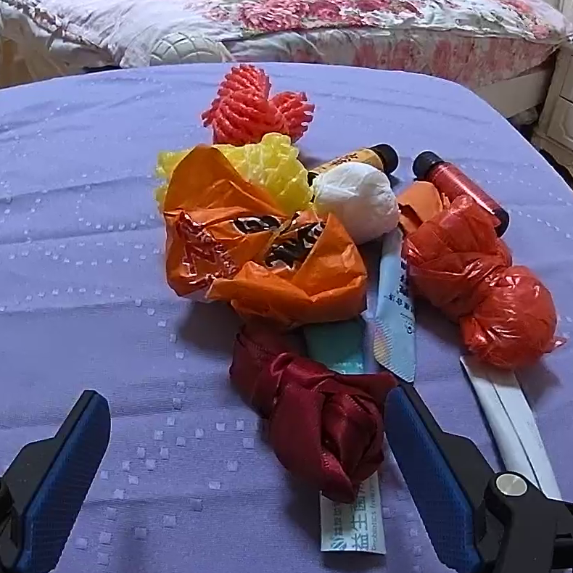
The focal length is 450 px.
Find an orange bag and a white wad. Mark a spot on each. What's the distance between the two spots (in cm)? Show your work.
Orange bag: at (261, 252), depth ≈ 16.6 cm
White wad: at (356, 200), depth ≈ 18.8 cm
Difference in the image plane ≈ 4.9 cm
Depth difference = 18.8 - 16.6 = 2.2 cm
Straight-line distance = √(difference in the image plane² + depth difference²) = √(4.9² + 2.2²) = 5.4 cm
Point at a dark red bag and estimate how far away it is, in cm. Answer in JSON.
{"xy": [320, 412], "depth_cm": 12.1}
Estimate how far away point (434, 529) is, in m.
0.073
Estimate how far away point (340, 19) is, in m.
0.660
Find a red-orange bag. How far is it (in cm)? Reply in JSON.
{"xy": [479, 273], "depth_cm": 16.4}
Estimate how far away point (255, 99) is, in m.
0.238
